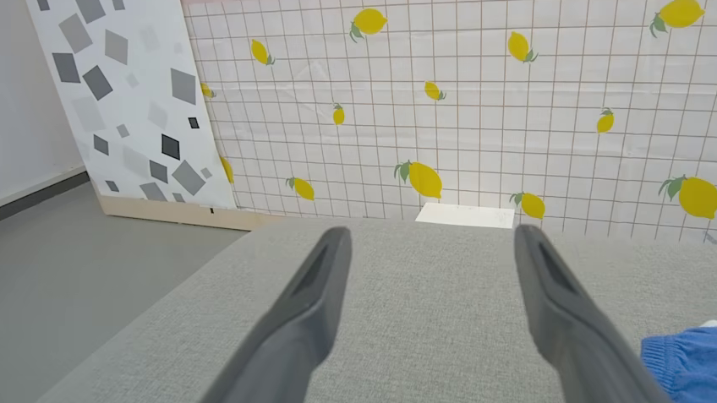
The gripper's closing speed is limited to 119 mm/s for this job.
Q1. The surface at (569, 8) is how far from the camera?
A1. I'd estimate 73.1 centimeters.

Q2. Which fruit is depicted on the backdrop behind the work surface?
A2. Yellow lemons

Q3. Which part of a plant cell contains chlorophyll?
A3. The chloroplast

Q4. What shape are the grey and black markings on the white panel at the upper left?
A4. They are four-sided, resembling tilted squares and rectangles.

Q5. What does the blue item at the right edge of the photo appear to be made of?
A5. It appears to be made of soft fabric.

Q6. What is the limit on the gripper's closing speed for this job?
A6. The gripper's closing speed is limited to 119 mm/s.

